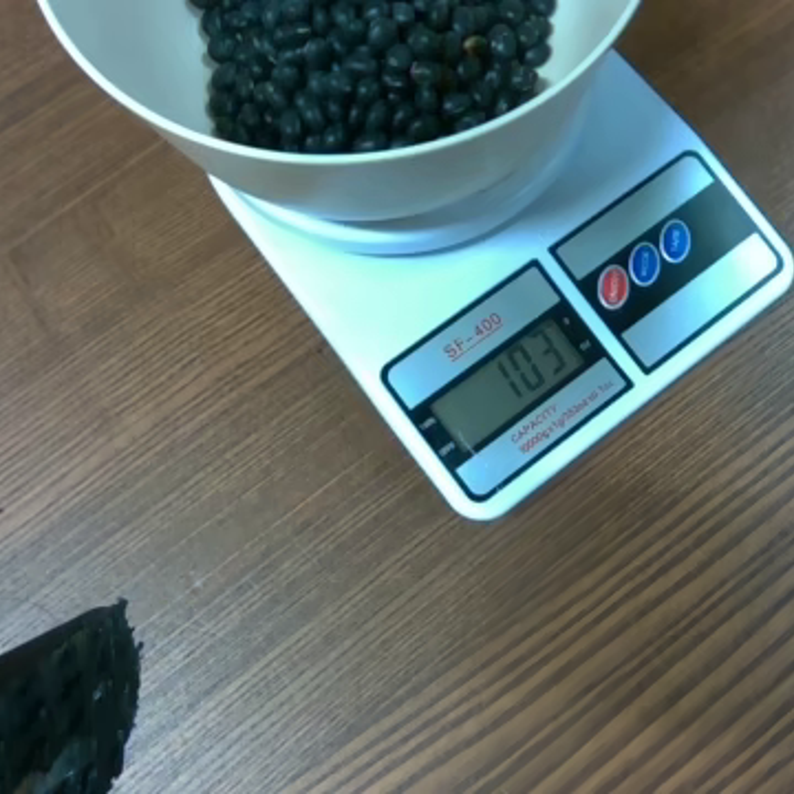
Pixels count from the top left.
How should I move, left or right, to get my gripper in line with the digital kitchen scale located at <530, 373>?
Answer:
right
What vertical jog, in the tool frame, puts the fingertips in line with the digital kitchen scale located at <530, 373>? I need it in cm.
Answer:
down by 2.7 centimetres
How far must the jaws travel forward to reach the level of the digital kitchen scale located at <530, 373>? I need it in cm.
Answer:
15.1 centimetres
